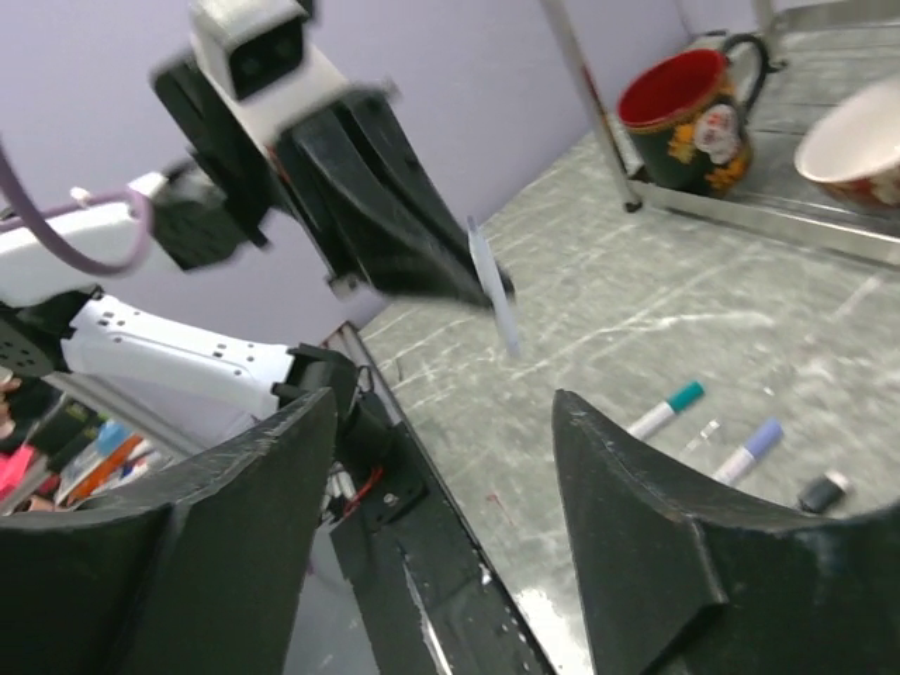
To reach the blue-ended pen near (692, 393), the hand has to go right.
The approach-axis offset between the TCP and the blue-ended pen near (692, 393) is 17.2 centimeters.
